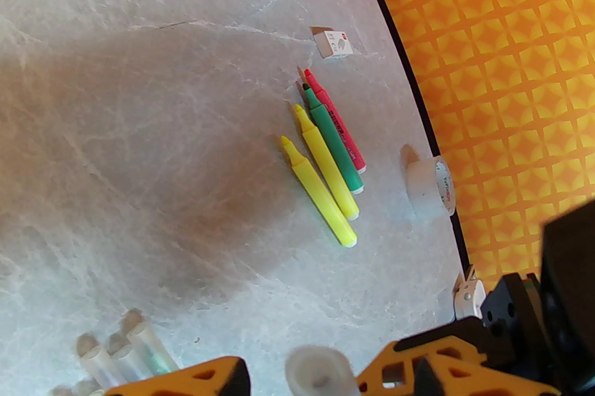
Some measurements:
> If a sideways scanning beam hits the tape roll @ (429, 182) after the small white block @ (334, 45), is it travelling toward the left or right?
Right.
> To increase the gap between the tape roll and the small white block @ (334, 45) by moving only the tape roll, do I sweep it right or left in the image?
Right.
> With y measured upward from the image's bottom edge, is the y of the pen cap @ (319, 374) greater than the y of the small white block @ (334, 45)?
No.
